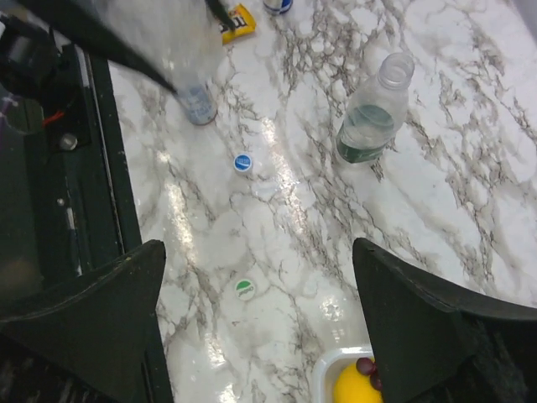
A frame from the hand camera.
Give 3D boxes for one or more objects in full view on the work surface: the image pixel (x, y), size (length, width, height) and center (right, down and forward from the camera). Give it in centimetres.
clear plastic bottle: [377, 110], [5.5, 5.2, 22.4], [11.6, -8.2, 40.6] cm

